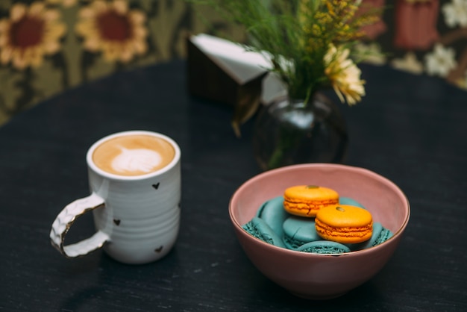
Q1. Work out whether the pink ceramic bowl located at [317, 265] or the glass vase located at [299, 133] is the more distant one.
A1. The glass vase, it's more distant.

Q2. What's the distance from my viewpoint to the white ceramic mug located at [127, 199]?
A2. 32.5 inches, roughly.

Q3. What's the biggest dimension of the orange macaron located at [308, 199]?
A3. I make the orange macaron located at [308, 199] about 1.8 inches.

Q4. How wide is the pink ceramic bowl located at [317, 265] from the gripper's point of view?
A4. Somewhere near 5.5 inches.

